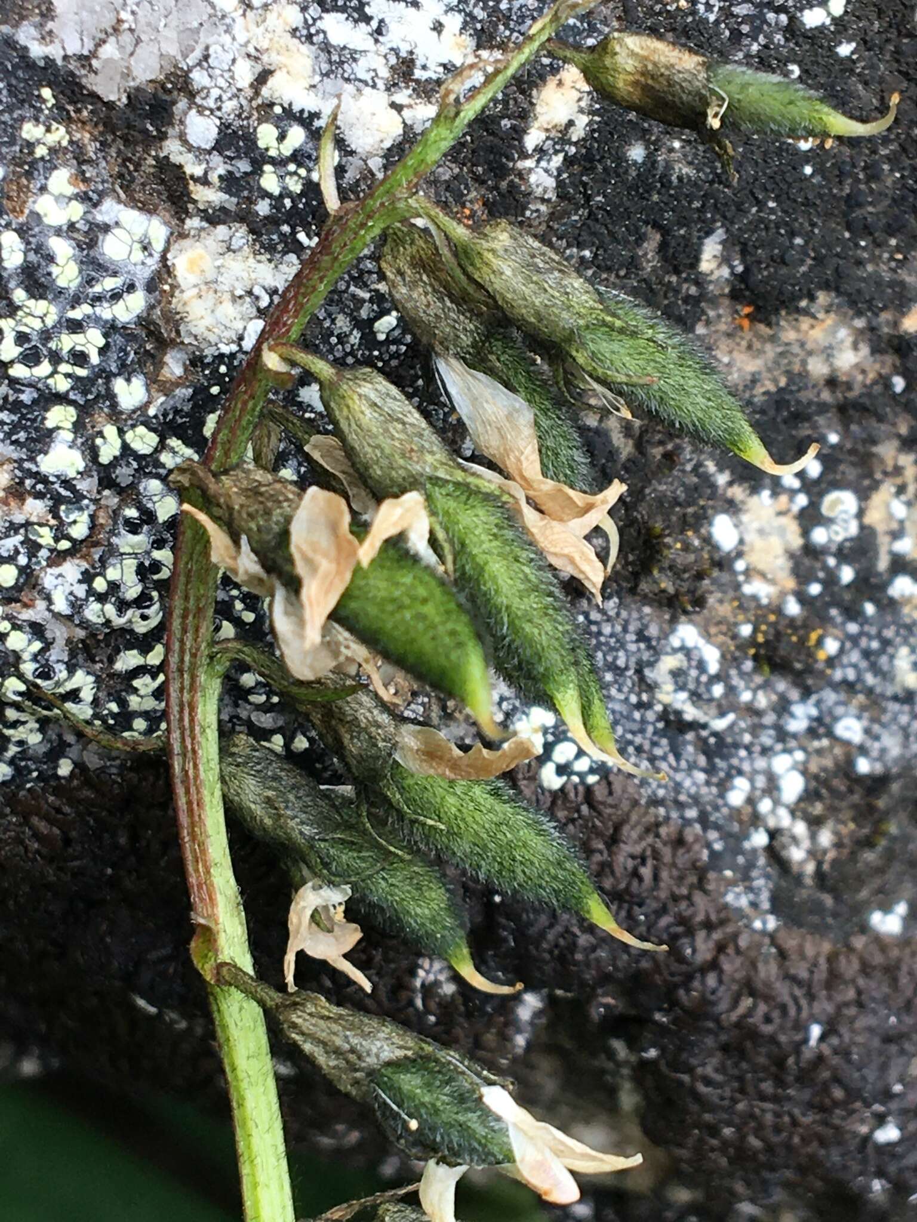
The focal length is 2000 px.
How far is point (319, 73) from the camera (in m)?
0.09
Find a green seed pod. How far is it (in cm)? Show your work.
Pixel: (429, 1099)
Edges: (217, 971), (576, 1187)
Apparent size = √((576 − 217)² + (1187 − 971)²) = 419 px
True size ≈ 1.6 cm
Depth = focal length × true size / apparent size = 2000 × 1.6 / 419 = 7.6 cm
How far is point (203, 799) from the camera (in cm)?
7.9
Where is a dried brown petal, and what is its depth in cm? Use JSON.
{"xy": [517, 443], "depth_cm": 7.8}
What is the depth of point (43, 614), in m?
0.09
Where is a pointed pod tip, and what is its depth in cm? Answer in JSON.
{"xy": [603, 746], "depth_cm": 7.6}
